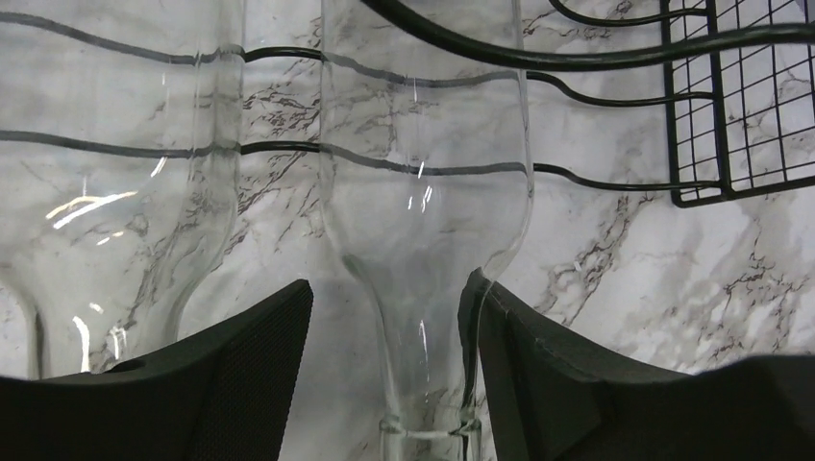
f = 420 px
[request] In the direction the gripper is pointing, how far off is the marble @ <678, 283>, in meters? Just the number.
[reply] 0.031
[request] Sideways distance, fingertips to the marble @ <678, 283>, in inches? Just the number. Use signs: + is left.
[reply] -5.5
